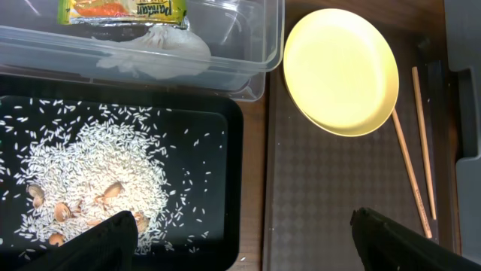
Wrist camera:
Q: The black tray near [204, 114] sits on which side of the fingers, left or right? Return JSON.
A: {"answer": "left"}
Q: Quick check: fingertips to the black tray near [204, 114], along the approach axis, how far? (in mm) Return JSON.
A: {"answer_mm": 215}
